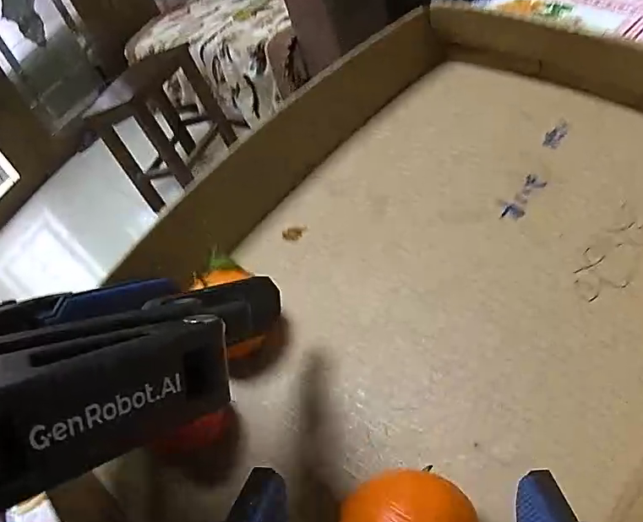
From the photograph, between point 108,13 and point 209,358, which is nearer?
point 209,358

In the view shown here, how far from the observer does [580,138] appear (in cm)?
21.7

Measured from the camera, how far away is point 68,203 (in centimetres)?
241.1

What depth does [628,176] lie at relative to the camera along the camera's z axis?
0.193 meters

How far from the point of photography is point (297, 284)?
0.214 meters

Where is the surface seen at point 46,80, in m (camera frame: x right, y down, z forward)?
(-1.562, -1.058, 2.520)

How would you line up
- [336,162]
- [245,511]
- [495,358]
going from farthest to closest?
[336,162] → [495,358] → [245,511]

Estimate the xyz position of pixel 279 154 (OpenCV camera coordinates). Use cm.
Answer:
(-2.1, -5.1, 24.9)

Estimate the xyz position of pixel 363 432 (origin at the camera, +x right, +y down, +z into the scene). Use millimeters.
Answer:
(13, 55, 161)

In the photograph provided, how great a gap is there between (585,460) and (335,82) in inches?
8.28

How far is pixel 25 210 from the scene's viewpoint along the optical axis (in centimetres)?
264.0

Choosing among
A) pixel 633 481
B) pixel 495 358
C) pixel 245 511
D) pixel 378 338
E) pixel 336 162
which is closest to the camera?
pixel 245 511

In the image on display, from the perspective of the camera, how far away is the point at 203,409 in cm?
9.3

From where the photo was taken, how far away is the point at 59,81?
8.481ft

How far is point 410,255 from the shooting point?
0.203 meters

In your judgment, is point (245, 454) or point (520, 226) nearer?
point (245, 454)

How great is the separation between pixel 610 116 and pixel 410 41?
11.9 cm

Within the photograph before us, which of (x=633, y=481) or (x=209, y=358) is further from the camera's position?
(x=633, y=481)

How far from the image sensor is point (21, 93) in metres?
2.447

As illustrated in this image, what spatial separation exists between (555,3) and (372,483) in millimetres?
349

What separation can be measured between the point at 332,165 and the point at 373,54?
0.223 feet

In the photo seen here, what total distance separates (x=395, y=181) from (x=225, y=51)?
164.9 centimetres

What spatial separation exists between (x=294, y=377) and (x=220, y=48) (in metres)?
1.739
